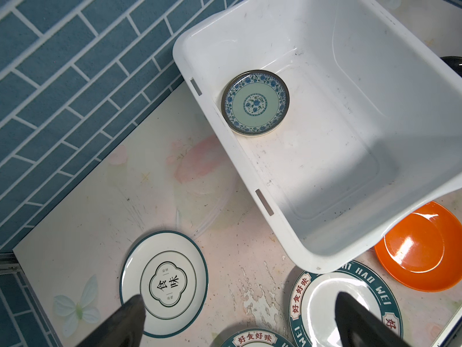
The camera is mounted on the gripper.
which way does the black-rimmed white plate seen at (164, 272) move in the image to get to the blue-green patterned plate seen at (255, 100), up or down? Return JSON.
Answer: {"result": "up"}
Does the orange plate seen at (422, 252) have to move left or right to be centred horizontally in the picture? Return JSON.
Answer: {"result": "left"}
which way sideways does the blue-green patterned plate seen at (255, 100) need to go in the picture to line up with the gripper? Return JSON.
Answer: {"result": "left"}
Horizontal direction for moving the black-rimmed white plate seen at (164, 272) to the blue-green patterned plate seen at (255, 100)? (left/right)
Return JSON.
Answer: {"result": "right"}
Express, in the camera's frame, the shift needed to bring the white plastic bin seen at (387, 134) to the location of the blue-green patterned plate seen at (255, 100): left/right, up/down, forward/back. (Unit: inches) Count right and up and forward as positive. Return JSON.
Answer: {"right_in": -10.0, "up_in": 3.4, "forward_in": 2.3}
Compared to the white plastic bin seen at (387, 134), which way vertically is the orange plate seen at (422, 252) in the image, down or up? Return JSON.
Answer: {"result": "down"}
